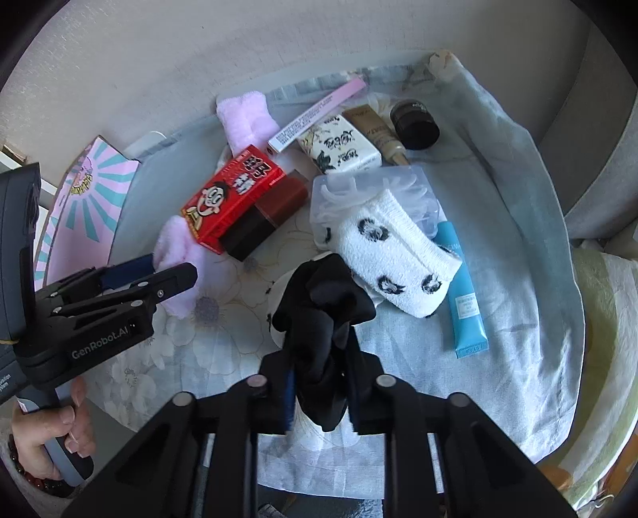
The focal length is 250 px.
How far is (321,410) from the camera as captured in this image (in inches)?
3.58

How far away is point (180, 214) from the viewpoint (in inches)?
8.34

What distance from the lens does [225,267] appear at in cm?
17.9

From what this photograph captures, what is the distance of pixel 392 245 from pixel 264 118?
16.9 cm

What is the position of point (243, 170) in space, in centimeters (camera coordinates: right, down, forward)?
(-5.7, -7.4, 16.9)

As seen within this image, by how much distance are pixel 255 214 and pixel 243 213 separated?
0.011m

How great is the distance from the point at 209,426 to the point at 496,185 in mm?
209

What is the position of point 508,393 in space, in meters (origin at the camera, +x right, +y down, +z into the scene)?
(0.117, 0.078, 0.102)

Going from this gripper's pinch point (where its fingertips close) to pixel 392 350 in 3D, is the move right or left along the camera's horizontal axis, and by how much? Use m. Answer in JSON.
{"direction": "right", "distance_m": 0.042}

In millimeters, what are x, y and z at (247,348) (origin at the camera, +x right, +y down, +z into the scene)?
(-49, 55, 157)

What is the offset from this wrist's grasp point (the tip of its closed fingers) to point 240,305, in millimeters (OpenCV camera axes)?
(-57, -10, 38)

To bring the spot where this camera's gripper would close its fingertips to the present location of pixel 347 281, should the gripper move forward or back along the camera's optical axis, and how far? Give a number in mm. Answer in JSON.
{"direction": "back", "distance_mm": 24}

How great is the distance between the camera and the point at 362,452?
0.385ft

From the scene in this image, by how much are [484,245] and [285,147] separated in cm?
16.8

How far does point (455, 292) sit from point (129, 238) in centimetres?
33.2

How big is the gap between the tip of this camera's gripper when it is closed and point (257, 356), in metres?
0.054

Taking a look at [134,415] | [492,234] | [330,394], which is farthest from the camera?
[134,415]

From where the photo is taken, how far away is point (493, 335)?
0.116 meters

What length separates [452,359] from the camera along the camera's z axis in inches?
4.73

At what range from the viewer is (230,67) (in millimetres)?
188

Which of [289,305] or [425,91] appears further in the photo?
[425,91]

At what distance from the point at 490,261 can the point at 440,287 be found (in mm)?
49

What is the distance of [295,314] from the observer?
0.102 metres

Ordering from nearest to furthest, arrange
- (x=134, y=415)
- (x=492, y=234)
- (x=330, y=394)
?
1. (x=330, y=394)
2. (x=492, y=234)
3. (x=134, y=415)

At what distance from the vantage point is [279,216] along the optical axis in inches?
6.47

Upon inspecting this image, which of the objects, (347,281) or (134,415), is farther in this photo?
(134,415)

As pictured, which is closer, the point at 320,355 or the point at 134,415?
the point at 320,355
